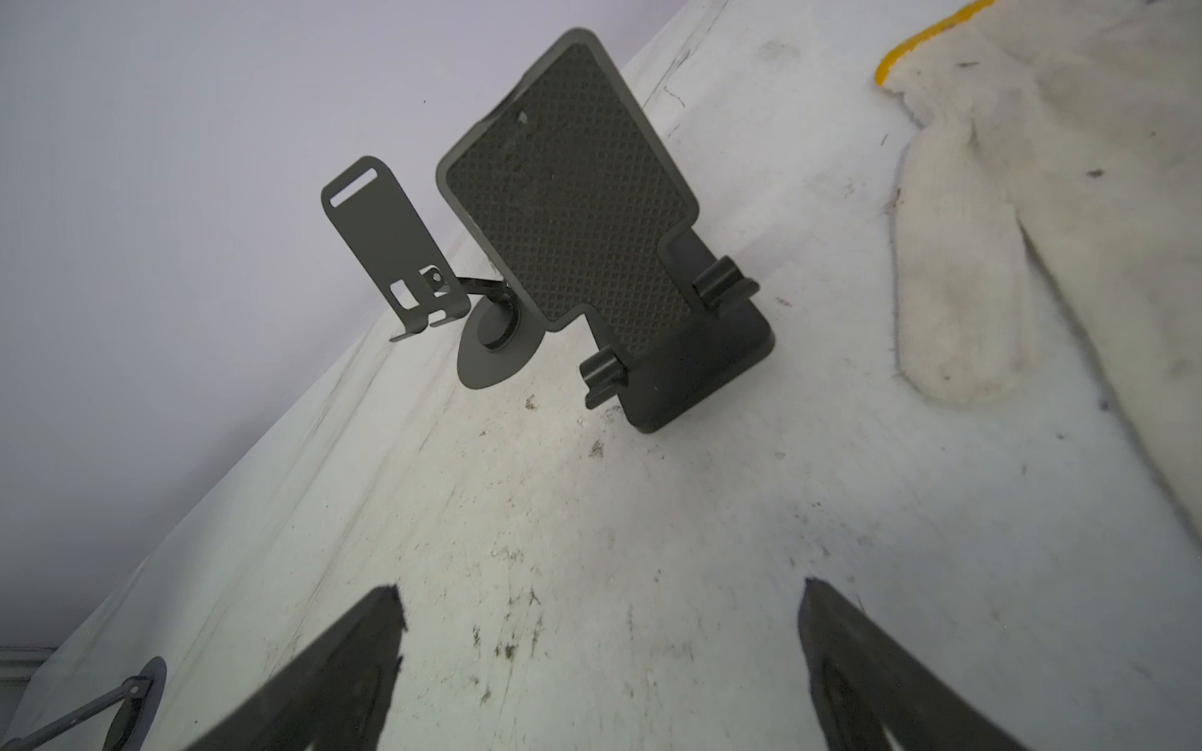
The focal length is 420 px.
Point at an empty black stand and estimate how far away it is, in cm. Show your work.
Position in the image: (571, 213)
Endpoints: (507, 97), (706, 395)
Apparent size = √((706 − 507)² + (395 − 97)²) = 358 px
Actual size ≈ 12.6 cm
Depth = focal length × actual size / apparent size = 420 × 12.6 / 358 = 14.8 cm
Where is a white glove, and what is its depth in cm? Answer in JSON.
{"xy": [976, 260], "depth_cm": 13.9}
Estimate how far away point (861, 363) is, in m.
0.151
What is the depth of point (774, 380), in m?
0.166
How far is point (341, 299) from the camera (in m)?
0.428
